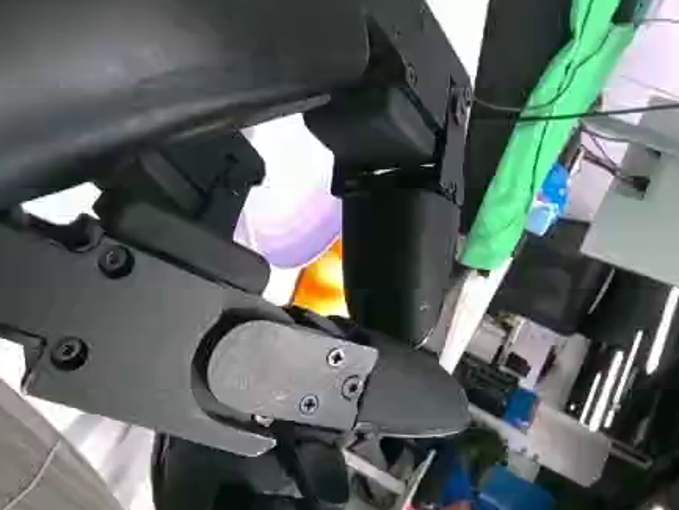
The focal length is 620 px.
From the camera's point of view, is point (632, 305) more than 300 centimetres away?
nope

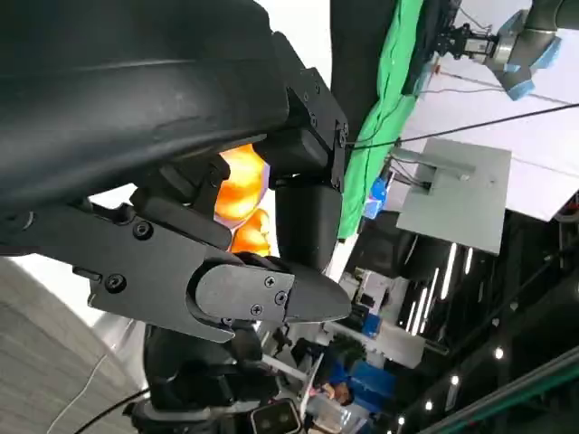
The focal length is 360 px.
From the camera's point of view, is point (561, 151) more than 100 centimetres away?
yep

